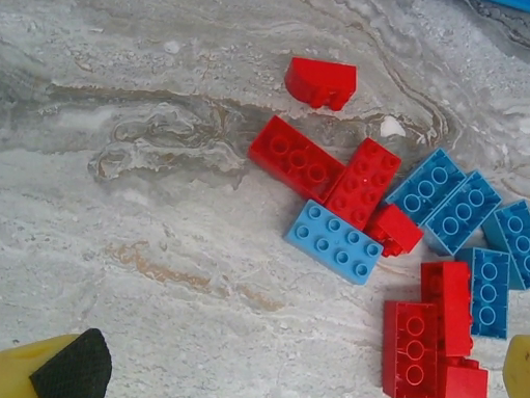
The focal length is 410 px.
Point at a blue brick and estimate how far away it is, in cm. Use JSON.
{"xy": [317, 232], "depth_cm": 28.1}
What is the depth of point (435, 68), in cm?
34.7
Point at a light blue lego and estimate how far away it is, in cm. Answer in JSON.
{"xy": [511, 232], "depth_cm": 30.9}
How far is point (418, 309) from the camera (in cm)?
28.7
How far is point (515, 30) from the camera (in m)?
0.372
